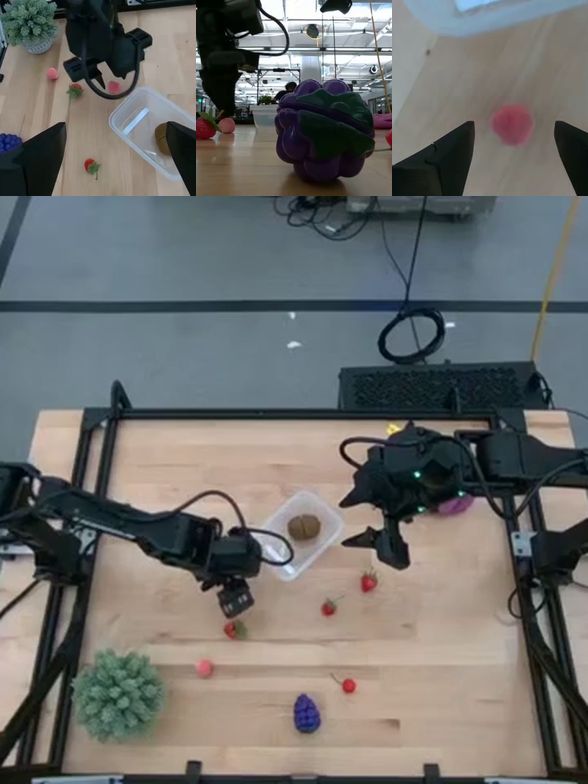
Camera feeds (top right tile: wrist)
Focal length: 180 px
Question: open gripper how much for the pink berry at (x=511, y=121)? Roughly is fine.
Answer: 3 centimetres

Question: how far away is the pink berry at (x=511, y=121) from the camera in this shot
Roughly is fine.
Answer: 14 centimetres

